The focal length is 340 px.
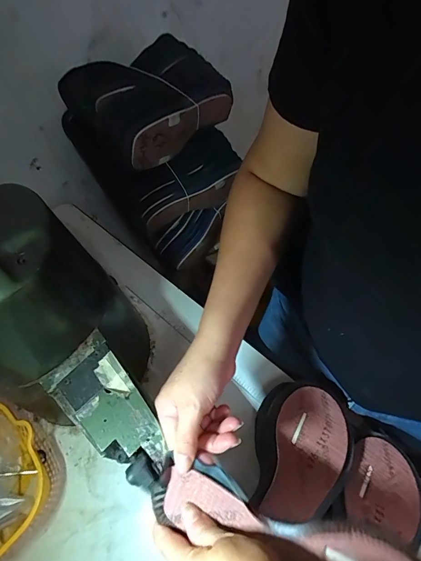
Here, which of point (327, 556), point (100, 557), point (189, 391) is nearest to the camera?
point (327, 556)

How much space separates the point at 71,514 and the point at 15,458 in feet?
0.41

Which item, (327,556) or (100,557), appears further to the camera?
(100,557)

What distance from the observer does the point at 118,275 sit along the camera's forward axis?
677 millimetres

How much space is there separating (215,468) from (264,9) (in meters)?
1.31

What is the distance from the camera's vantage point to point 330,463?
41.5 cm

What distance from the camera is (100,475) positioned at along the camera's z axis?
0.51m

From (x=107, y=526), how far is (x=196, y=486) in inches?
9.95

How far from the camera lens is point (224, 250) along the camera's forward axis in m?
0.38

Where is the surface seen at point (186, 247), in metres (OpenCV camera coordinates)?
(-0.051, -0.071, 0.733)

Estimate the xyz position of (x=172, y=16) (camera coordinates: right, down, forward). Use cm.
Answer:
(-9.2, -63.9, 83.0)

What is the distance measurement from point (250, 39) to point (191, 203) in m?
0.77

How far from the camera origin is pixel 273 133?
35.1 centimetres

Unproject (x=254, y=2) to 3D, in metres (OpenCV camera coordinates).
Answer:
(0.137, -0.858, 1.062)

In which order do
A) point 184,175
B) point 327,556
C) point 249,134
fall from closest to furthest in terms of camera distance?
point 327,556
point 184,175
point 249,134

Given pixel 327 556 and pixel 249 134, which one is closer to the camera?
pixel 327 556

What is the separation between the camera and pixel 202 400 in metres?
0.32

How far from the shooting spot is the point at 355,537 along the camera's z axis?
254 millimetres

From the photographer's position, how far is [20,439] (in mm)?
533

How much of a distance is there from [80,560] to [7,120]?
0.72 meters

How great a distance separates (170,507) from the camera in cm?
31.3

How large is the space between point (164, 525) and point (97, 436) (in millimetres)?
111

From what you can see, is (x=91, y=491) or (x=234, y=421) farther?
(x=91, y=491)
